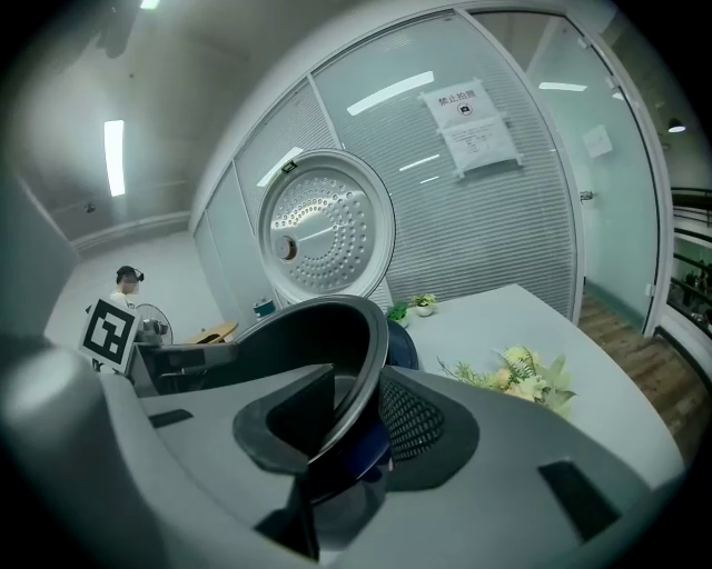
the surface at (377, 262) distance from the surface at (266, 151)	151.1cm.
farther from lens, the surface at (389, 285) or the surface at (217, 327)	The surface at (217, 327).
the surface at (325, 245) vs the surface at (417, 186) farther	The surface at (417, 186).
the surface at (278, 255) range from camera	29.5cm.
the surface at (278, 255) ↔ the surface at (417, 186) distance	76.5cm.
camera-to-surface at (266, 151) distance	105.2cm.
